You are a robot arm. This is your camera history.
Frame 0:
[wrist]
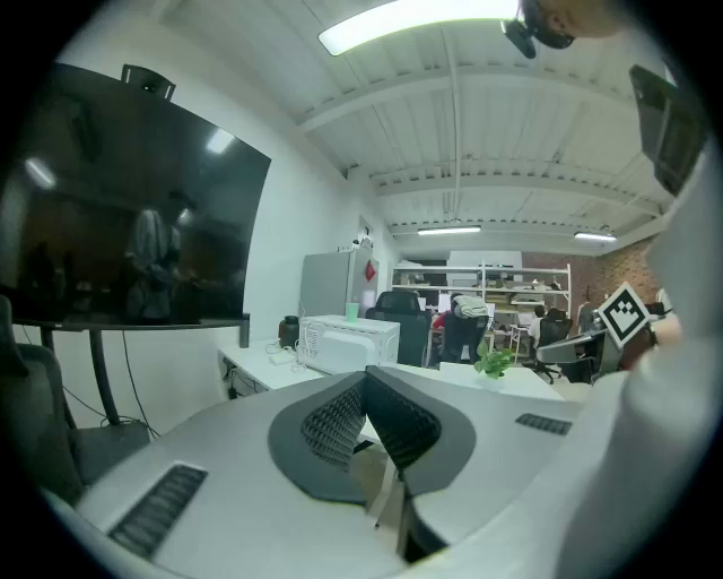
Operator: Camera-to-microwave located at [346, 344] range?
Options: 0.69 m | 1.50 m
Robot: 0.69 m
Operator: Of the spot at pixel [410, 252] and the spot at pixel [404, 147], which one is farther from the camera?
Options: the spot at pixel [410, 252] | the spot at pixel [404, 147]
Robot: the spot at pixel [410, 252]
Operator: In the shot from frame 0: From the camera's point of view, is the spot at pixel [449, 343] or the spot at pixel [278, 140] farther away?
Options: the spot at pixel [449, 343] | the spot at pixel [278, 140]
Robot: the spot at pixel [449, 343]
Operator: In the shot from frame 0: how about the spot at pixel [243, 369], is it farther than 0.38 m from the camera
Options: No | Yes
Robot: Yes
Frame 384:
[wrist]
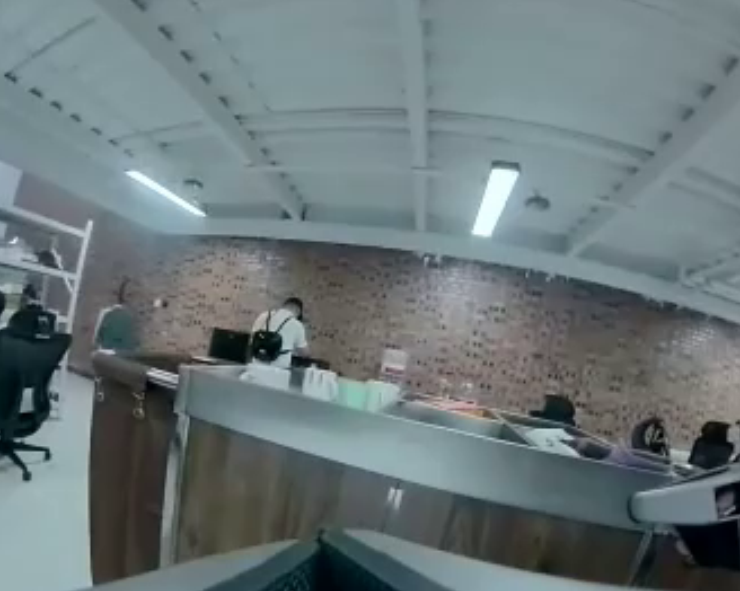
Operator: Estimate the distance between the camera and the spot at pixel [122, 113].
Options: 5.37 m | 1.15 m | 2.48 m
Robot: 2.48 m
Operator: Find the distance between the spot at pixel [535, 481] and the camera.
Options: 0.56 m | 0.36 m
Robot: 0.36 m
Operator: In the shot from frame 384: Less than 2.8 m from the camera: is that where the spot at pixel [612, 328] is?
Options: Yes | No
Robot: No
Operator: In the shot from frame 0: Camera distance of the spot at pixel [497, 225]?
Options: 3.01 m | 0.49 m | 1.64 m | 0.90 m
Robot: 3.01 m
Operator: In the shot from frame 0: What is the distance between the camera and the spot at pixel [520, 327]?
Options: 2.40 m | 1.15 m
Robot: 2.40 m
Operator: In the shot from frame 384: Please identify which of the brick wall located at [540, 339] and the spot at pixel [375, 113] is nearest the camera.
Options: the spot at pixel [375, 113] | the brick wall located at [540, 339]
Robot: the spot at pixel [375, 113]
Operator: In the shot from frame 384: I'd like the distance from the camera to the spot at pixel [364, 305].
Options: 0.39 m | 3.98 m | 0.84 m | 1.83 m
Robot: 3.98 m
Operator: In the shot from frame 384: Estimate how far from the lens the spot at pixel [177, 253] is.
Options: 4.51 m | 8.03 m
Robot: 4.51 m
